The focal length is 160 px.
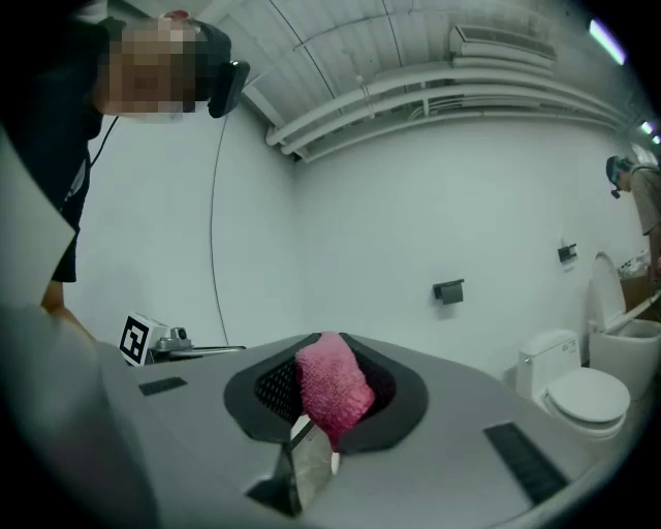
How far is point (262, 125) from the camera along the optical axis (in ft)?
3.81

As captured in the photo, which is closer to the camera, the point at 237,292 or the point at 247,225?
the point at 237,292

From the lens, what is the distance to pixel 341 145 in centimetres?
129.7

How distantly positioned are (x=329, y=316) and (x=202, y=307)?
0.83 m

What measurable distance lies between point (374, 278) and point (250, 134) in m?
1.53

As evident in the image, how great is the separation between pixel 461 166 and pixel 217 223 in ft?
5.55

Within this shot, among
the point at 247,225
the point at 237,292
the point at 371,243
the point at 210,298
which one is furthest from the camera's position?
the point at 371,243

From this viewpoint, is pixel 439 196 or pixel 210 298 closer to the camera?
pixel 210 298

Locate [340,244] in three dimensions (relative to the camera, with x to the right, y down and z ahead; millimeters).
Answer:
(73, -134, 1206)

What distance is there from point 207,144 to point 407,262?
1.49 metres

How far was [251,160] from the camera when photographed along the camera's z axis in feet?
3.29

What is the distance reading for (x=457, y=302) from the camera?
73.4 centimetres

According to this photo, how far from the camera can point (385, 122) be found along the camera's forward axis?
1.14 m

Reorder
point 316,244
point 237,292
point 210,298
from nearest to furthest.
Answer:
1. point 210,298
2. point 237,292
3. point 316,244

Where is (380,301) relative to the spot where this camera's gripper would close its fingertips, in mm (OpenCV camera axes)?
(341, 215, 898)

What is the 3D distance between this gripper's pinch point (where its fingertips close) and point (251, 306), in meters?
0.88

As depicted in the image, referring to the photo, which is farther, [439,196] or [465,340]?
[439,196]

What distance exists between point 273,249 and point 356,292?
682 mm

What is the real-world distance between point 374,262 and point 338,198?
64.1cm

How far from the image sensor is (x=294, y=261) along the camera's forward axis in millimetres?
1305

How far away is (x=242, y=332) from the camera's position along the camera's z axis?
0.73 metres

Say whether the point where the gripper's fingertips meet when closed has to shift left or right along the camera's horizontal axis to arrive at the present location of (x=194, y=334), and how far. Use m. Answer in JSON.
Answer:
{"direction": "left", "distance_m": 0.583}

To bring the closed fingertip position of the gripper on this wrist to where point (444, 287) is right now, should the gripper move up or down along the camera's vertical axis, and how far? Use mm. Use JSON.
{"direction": "down", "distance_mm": 97}

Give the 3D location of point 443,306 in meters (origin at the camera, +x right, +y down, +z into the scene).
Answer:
(0.698, 0.279, 0.823)

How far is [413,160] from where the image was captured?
3.429 feet

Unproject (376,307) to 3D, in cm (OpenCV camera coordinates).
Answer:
(30.9, 31.2, 101.0)

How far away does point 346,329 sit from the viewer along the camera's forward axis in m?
1.07
